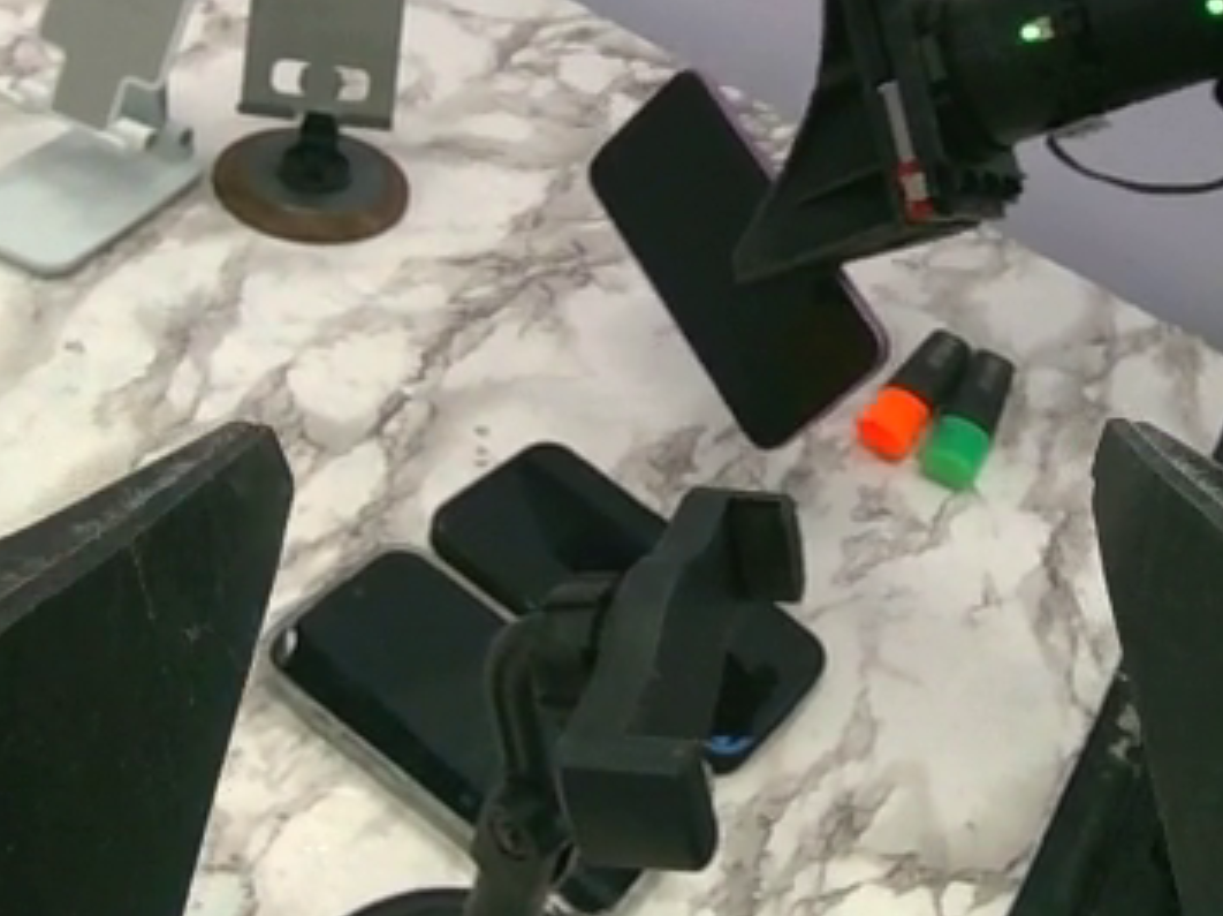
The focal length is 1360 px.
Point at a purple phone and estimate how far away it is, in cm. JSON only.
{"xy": [789, 343], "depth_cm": 52.4}
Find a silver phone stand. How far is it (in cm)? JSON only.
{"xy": [98, 181], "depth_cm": 62.2}
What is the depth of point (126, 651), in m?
0.11
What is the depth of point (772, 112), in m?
0.89
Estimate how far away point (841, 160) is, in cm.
49.0
